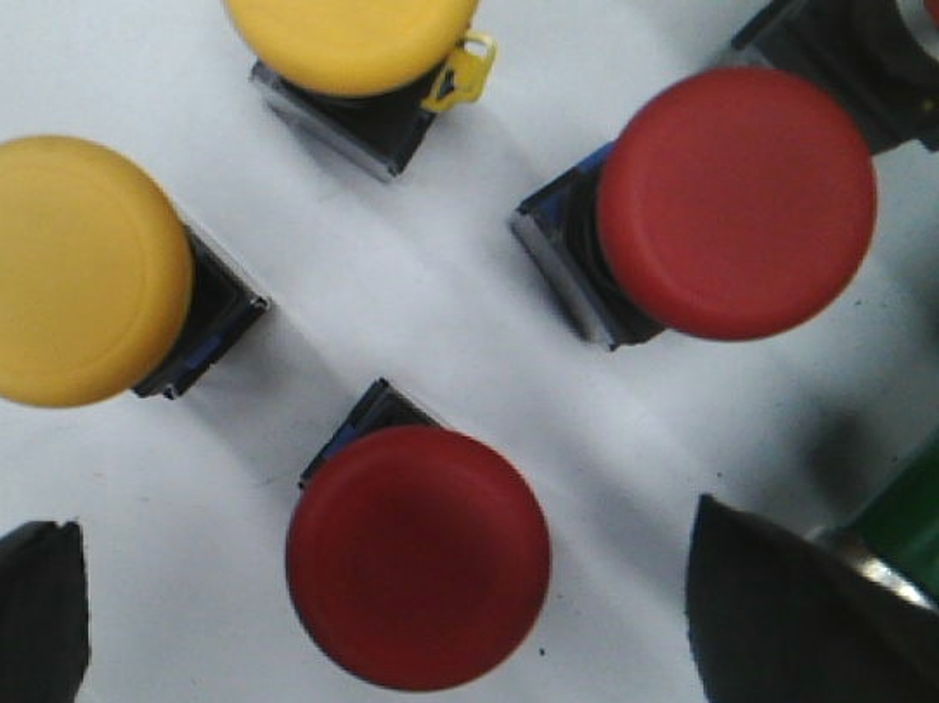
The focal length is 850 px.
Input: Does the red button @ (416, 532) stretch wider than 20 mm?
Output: yes
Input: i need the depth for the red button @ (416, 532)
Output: 121 mm
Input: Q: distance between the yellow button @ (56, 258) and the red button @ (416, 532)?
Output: 63 mm
